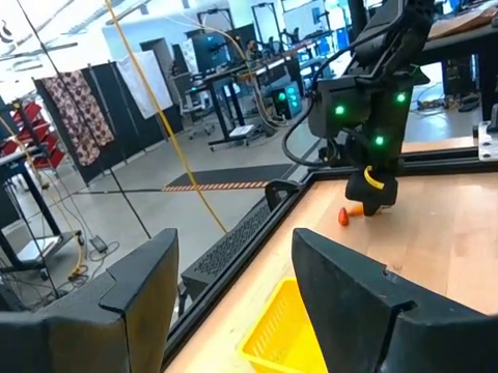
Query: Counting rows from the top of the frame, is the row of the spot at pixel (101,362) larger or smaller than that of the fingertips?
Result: larger
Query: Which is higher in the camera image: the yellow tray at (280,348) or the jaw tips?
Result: the jaw tips
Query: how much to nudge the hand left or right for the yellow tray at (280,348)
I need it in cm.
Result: right 6.3 cm
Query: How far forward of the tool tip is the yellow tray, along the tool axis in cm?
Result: roughly 16.7 cm
